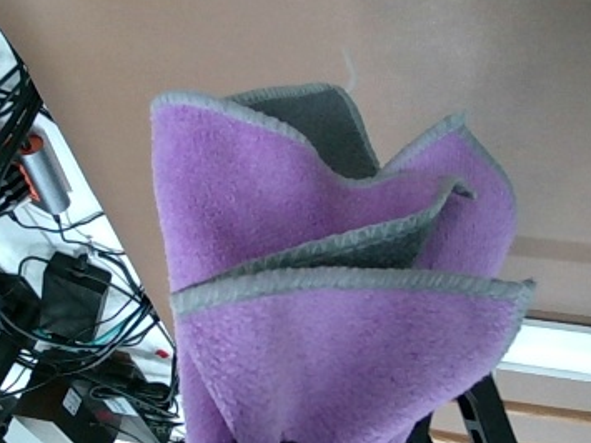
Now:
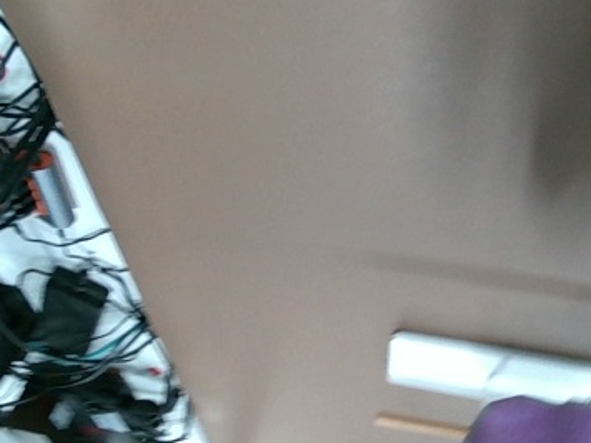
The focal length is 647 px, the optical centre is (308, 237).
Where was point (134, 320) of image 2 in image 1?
[136, 303]
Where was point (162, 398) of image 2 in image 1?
[170, 380]
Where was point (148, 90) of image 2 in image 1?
[132, 66]
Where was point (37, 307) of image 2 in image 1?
[40, 294]
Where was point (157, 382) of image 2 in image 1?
[166, 364]
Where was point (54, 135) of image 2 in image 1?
[41, 118]
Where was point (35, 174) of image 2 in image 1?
[26, 158]
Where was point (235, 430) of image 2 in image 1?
hidden
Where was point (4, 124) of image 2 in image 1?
out of view
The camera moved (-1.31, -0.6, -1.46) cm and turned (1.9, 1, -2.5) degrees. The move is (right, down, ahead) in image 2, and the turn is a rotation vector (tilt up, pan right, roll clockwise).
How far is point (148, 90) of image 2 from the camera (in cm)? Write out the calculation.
Same point in image 1: (132, 66)
Lens distortion: small
Without the rotation = (132, 66) rotated by (-1.9, -1, 2.5) degrees = (128, 80)
Disparity in x = 128 − 148 = -20 px
Pixels from centre = 128 − 308 = -180 px
Depth = (focal length × move right − pixels from centre × move ahead) / disparity = (647 × (-1.31) − (-180) × (-1.46)) / (-20) = (-847.57 − 262.8) / (-20) = -1110.37 / (-20) = 55.5 cm
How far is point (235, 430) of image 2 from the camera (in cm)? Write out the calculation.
Same point in image 1: hidden, so can't triangulate
Depth ≈ 109.9 cm
